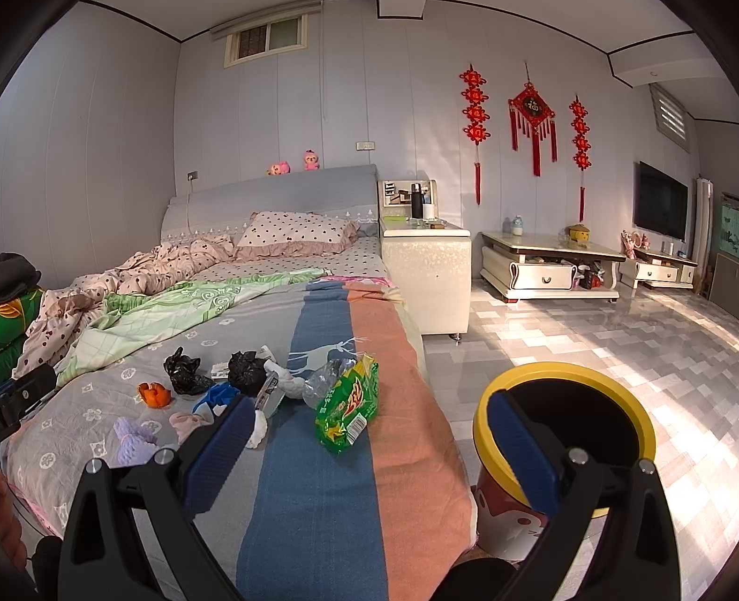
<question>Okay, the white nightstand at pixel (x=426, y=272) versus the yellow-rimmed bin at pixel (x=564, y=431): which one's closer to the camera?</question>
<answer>The yellow-rimmed bin.</answer>
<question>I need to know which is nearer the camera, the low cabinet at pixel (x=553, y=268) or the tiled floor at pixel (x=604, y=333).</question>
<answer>The tiled floor.</answer>
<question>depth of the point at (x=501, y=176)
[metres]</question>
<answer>2.30 m.</answer>
